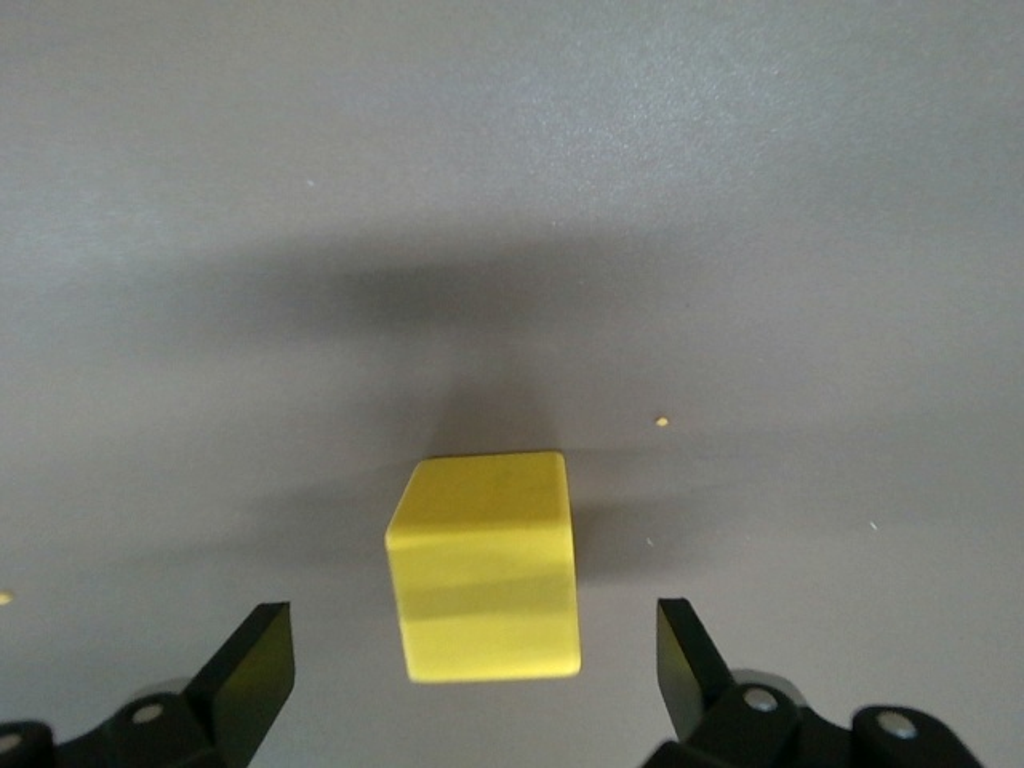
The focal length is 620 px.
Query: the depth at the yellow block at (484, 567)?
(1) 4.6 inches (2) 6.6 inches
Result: 2
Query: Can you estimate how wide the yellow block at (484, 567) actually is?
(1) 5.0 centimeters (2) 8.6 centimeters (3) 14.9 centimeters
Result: 1
